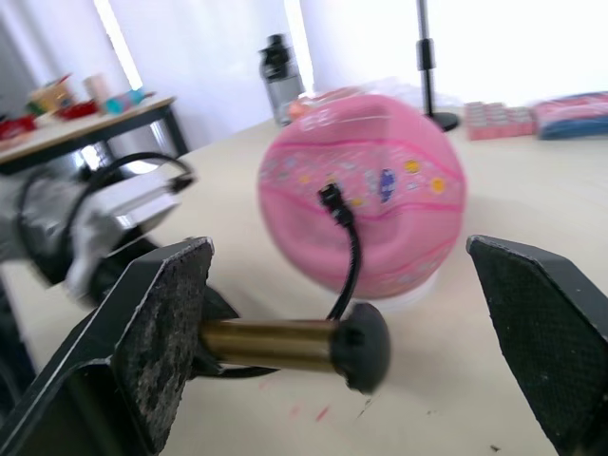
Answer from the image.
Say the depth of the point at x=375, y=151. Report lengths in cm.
It's 29.7 cm away.
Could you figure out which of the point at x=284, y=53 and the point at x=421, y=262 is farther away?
The point at x=284, y=53 lies farther out.
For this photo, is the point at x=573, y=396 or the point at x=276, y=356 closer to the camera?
The closer one is the point at x=573, y=396.
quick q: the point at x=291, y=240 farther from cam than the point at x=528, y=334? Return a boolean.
True
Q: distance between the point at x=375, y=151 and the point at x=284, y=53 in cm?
64.1 cm
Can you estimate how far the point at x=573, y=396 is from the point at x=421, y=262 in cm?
Approximately 20.8 cm.
